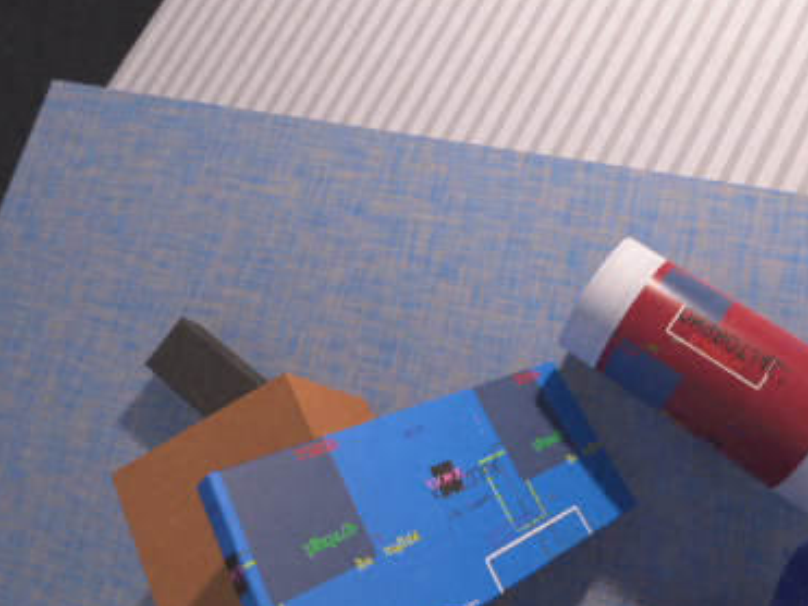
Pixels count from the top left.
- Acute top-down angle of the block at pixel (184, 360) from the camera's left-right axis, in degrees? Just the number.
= 38
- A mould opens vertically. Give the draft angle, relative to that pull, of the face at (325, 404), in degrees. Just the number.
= 0
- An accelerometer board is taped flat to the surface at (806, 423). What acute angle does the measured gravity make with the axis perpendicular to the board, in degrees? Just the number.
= 9
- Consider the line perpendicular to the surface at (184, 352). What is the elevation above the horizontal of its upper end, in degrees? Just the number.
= 90
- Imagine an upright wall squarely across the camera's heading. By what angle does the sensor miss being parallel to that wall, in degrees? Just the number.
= 70
